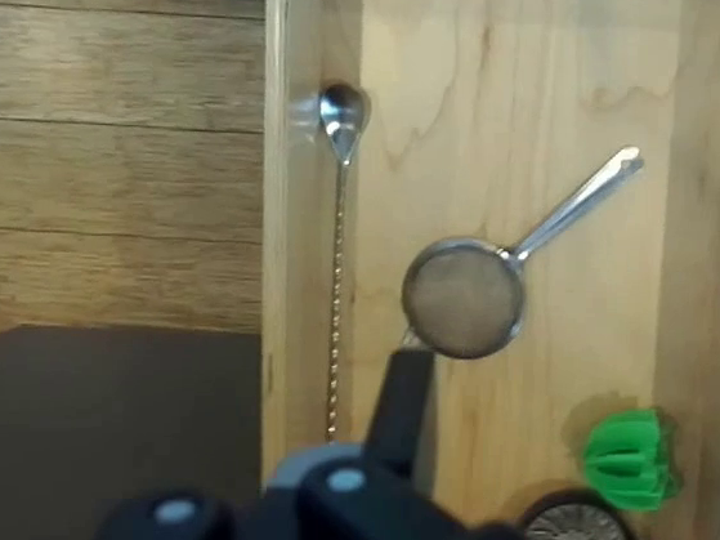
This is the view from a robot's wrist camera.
**Which is the more faraway one, the spot at pixel column 133, row 32 or the spot at pixel column 640, row 489?**
spot at pixel column 133, row 32

**In the actual world, the spot at pixel column 331, row 124 is how far from the spot at pixel column 519, row 318 (inches)? Just the number.**
6.4

**Which of the spot at pixel column 162, row 530 and the spot at pixel column 16, row 199 is at the front, depth-wise?**
spot at pixel column 162, row 530

**From the camera's point of view, is the spot at pixel column 519, row 318 more than 50 inches away? Yes or no?**
No.

**is the camera less than 10 inches away from the spot at pixel column 331, row 124
Yes or no?**
No.

**Under 11 inches from the camera, the spot at pixel column 269, row 313? Yes or no?**
No.

**How far off is the spot at pixel column 162, row 530 from the spot at pixel column 16, row 199 (inches)? Just the number.**
48.8

